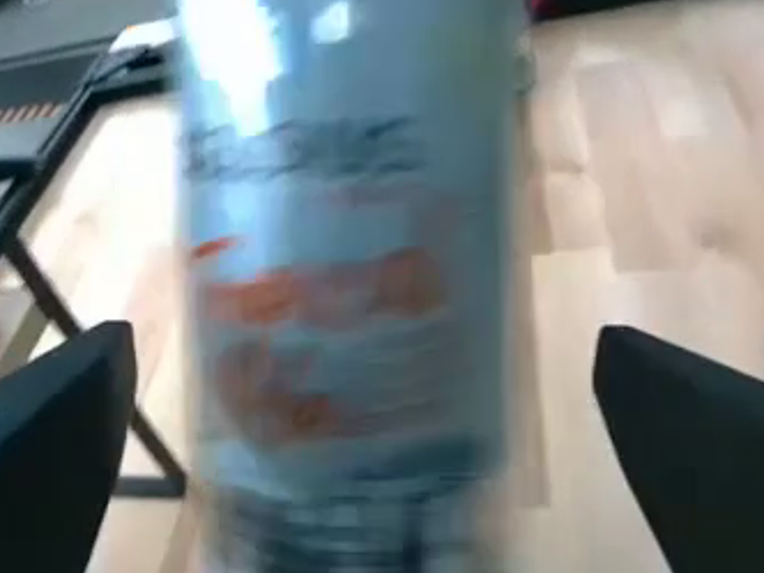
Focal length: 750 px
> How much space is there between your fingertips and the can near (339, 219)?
2.3 centimeters
